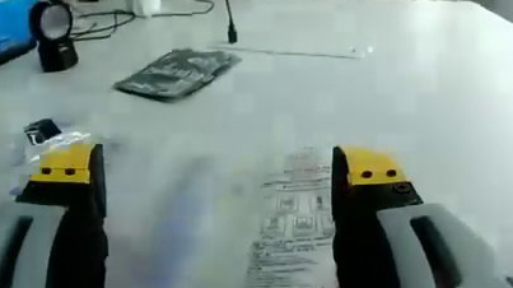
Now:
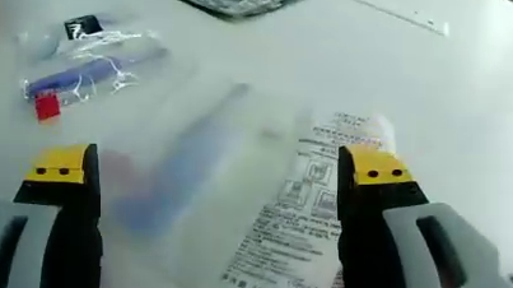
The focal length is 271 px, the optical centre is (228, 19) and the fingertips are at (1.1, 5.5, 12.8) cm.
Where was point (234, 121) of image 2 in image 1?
[202, 188]
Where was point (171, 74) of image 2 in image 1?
[134, 162]
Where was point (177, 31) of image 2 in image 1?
[128, 121]
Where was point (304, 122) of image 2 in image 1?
[263, 170]
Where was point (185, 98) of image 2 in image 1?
[153, 180]
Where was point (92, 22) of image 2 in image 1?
[49, 125]
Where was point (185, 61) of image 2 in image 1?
[143, 148]
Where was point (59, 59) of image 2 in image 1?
[29, 163]
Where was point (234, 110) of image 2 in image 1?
[199, 178]
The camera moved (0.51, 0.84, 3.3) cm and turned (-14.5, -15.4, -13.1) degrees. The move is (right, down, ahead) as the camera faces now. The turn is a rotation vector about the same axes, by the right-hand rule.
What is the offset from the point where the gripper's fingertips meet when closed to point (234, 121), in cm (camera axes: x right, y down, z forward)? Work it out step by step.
Same point in image 1: (202, 188)
Lens distortion: too large to triangulate
Depth: about 17.1 cm
Right of the camera: about 0.4 cm
Down from the camera: about 6.8 cm
Offset = (right, down, depth) - fingertips = (0.4, 6.8, 17.1) - (1.1, 5.5, 12.8) = (-0.7, 1.3, 4.3) cm
If I closed now, would that point be between the fingertips? no
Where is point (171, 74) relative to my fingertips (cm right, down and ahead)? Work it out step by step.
Same point in image 1: (134, 162)
Lens distortion: too large to triangulate
Depth: about 21.3 cm
Right of the camera: about -4.7 cm
Down from the camera: about 4.5 cm
Offset = (right, down, depth) - fingertips = (-4.7, 4.5, 21.3) - (1.1, 5.5, 12.8) = (-5.8, -1.0, 8.5) cm
If I closed now, would that point be between the fingertips? no
